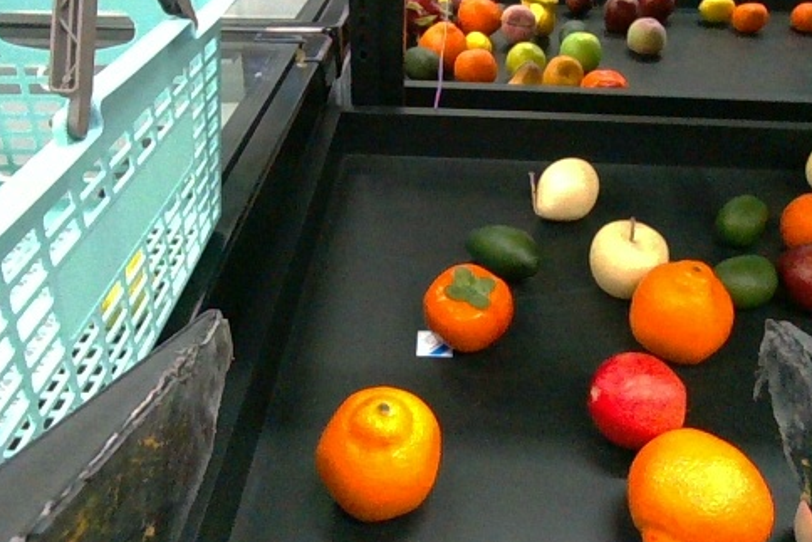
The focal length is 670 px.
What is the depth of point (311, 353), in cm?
65.5
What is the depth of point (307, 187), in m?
0.788
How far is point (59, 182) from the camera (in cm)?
26.0
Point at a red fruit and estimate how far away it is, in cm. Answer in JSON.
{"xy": [636, 398], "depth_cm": 53.9}
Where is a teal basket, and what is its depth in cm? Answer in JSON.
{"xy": [17, 225], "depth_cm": 23.8}
